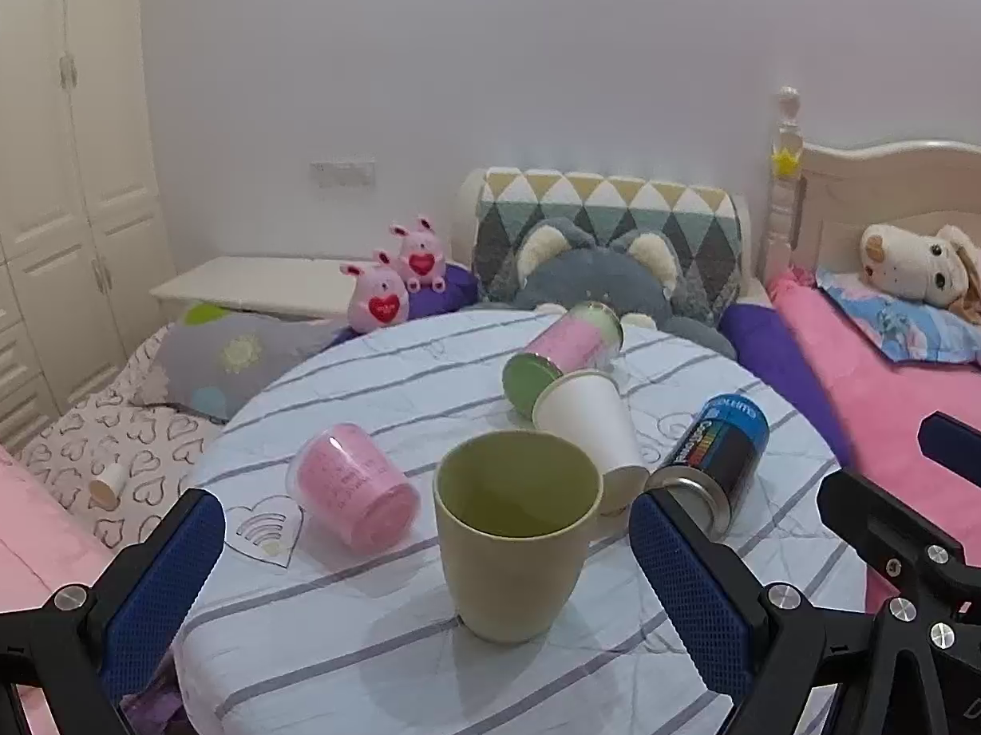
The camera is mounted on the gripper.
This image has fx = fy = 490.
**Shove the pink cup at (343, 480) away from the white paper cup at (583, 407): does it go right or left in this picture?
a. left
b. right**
a

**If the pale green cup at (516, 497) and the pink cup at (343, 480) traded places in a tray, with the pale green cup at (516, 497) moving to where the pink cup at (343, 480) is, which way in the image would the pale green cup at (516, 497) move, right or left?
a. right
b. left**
b

